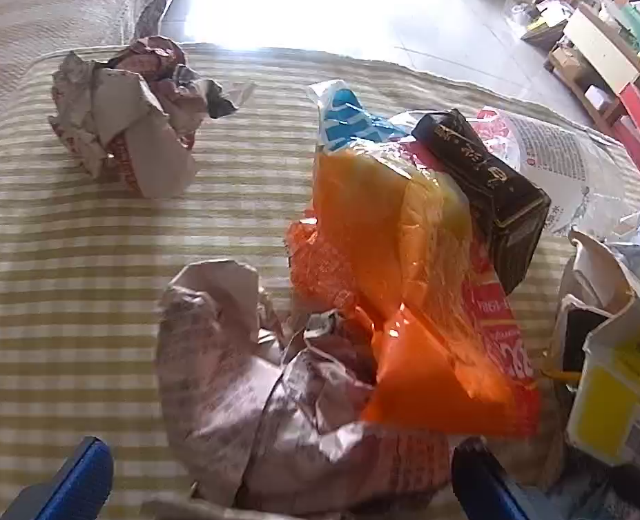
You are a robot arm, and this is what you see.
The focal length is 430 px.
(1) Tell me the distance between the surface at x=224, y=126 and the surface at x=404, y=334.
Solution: 17.5 centimeters or so.
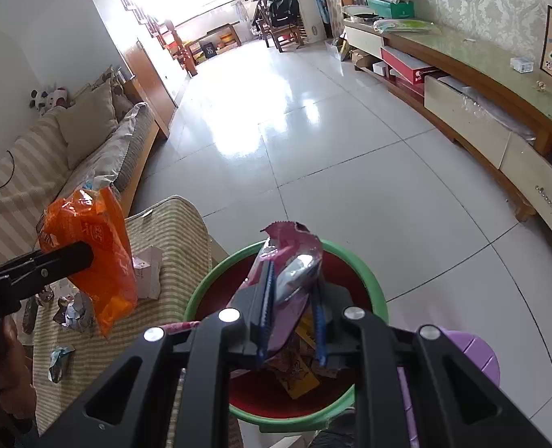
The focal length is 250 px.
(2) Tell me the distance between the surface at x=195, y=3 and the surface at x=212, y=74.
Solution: 180.0 centimeters or so.
